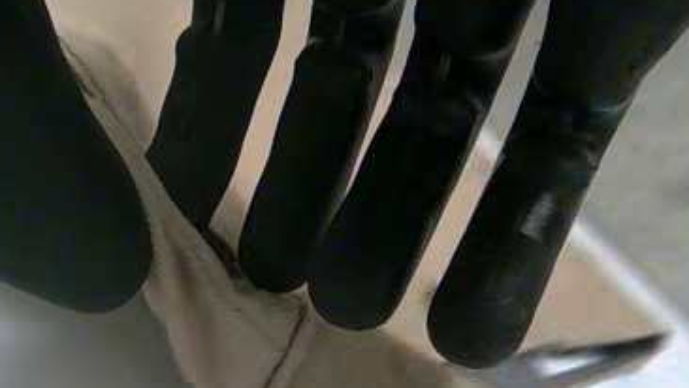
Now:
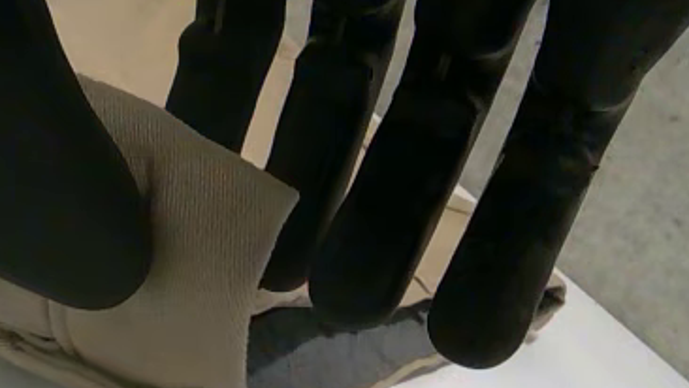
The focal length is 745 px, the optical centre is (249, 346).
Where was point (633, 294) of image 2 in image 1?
out of view
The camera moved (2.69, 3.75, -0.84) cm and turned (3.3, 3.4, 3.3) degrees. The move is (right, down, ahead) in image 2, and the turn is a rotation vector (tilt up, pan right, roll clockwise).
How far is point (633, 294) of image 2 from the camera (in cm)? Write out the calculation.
Match in image 1: out of view, so can't triangulate
Estimated depth: about 59.7 cm
